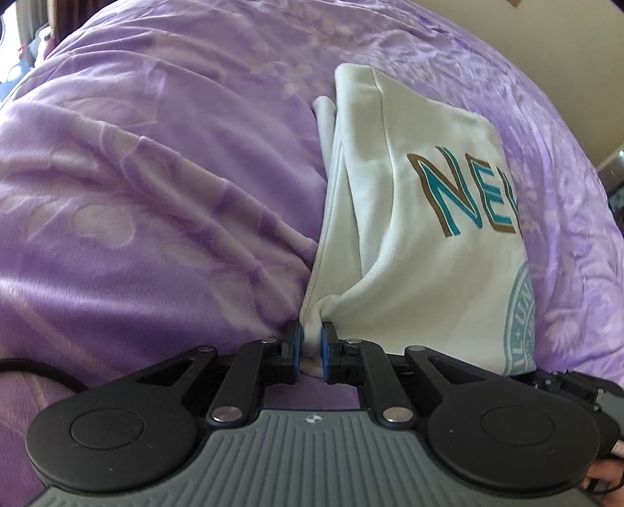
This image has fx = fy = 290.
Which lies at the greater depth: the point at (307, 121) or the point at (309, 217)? point at (307, 121)
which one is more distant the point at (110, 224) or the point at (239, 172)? point at (239, 172)
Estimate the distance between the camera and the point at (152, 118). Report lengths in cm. 13.0
